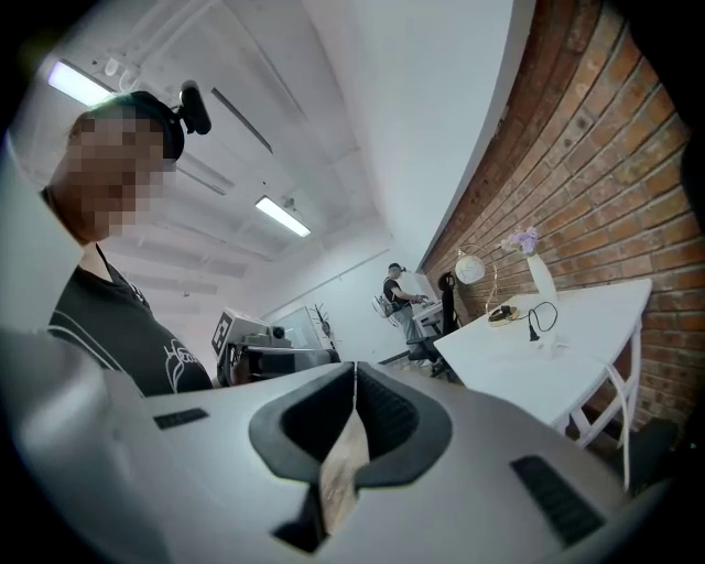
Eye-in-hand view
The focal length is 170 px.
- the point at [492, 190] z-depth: 0.63 m
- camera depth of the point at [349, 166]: 2.23 m
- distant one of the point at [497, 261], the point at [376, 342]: The point at [376, 342]
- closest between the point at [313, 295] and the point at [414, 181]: The point at [414, 181]
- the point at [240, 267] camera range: 3.71 m
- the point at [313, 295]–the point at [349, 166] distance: 2.64 m
